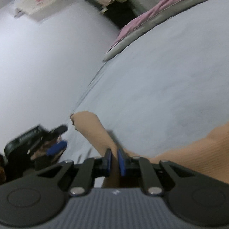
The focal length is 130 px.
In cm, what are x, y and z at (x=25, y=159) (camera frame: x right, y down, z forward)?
(-16.8, 8.3, 19.2)

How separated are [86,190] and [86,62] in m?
1.806

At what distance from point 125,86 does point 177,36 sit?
0.225 meters

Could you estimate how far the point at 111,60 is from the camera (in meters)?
0.849

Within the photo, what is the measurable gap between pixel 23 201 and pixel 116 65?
60.0 cm

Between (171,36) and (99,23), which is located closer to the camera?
(171,36)

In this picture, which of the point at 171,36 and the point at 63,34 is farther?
the point at 63,34

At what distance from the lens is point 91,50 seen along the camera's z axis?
1.709 meters

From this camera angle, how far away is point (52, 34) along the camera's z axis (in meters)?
1.417

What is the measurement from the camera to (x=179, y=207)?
39mm

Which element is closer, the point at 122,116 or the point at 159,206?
the point at 159,206

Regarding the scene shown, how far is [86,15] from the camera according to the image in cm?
169.3

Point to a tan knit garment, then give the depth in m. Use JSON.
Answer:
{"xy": [210, 150], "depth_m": 0.085}

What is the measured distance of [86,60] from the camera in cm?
166.5

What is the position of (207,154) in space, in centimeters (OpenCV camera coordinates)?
(7.8, 3.3, 8.6)

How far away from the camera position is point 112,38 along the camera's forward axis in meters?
1.913

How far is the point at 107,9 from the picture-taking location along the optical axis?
165.1 cm

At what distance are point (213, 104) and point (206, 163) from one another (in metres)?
0.066
